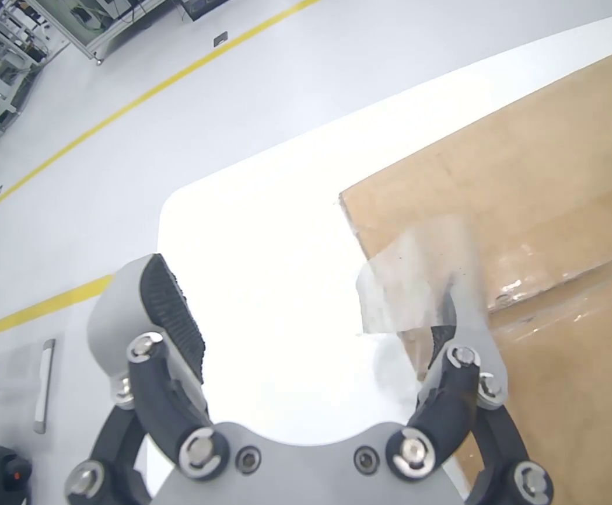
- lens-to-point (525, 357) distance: 5.3 inches
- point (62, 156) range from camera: 90.0 inches
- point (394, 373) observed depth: 11.7 inches
